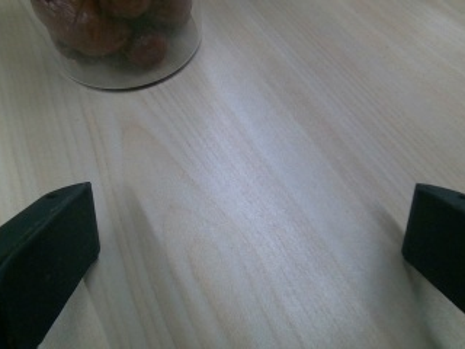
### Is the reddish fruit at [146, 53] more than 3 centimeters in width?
No.

